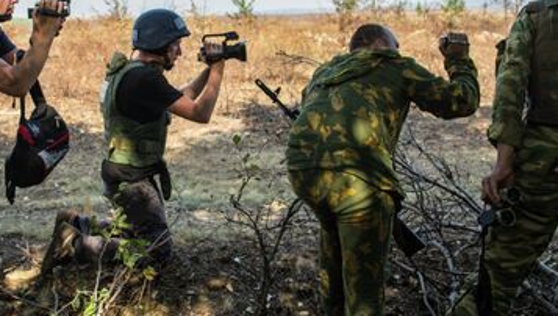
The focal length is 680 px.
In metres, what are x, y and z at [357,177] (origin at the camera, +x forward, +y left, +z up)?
(2.84, -0.32, -0.08)

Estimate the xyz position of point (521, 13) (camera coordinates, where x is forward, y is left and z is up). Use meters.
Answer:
(3.06, -1.06, 0.64)

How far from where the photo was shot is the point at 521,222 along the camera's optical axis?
9.75 feet

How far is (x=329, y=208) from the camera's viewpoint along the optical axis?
2.94 metres

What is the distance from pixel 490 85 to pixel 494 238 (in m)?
9.68

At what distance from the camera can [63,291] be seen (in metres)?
4.03

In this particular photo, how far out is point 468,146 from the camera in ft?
28.3

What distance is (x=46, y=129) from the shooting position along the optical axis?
381 centimetres

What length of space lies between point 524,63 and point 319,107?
0.89 metres

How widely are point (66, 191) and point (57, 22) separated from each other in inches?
152

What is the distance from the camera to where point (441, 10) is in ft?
77.1

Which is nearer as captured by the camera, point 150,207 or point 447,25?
point 150,207

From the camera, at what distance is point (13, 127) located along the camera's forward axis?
9816 millimetres

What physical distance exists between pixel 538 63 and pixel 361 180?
92 cm

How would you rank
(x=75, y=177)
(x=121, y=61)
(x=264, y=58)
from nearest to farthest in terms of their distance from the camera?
(x=121, y=61) < (x=75, y=177) < (x=264, y=58)

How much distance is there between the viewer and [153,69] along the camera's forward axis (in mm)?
3642

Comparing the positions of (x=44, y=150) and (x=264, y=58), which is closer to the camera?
(x=44, y=150)

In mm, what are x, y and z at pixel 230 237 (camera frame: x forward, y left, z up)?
(5059, 363, -586)

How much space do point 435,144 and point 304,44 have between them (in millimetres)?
7765

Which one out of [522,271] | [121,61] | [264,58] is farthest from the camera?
[264,58]

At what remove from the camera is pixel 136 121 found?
379cm

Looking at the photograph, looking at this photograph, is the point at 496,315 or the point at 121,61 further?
the point at 121,61

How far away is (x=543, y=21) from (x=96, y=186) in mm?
5200
